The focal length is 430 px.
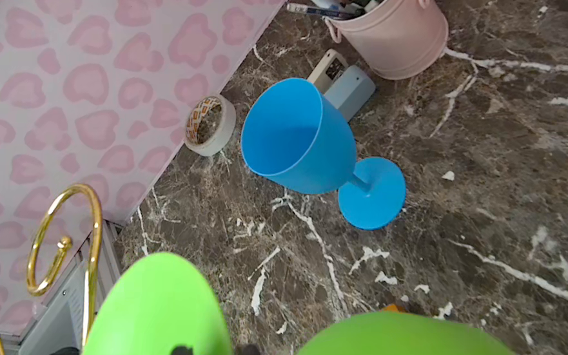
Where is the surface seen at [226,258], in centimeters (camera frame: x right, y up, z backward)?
(-8.0, -9.6, -57.5)

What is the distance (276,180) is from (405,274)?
6.40 inches

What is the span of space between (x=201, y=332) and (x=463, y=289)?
1.185 ft

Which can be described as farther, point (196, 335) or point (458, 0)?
point (458, 0)

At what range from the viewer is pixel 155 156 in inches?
30.52

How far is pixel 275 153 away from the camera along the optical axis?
1.345 ft

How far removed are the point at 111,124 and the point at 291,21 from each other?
0.336m

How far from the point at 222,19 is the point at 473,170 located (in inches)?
17.78

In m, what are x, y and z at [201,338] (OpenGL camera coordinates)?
(-0.019, -0.032, -0.096)

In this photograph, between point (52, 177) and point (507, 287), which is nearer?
point (507, 287)

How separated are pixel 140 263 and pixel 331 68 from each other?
1.479 ft

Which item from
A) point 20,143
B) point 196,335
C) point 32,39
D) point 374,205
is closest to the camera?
point 196,335

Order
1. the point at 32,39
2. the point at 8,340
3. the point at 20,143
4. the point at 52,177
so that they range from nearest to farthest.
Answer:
the point at 32,39 → the point at 20,143 → the point at 52,177 → the point at 8,340

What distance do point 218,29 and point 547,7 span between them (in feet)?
1.484

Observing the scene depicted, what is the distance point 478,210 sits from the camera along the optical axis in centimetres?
42.6

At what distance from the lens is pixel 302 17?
63.3cm

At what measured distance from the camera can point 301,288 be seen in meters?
0.500

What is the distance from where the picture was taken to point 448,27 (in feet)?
1.625

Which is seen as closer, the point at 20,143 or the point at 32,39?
the point at 32,39

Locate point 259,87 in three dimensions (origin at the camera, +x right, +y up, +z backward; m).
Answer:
(-0.041, 0.127, -0.639)

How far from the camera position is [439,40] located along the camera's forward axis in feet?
1.580

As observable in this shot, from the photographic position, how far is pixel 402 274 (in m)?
0.445

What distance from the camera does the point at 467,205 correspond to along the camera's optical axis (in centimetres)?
43.2
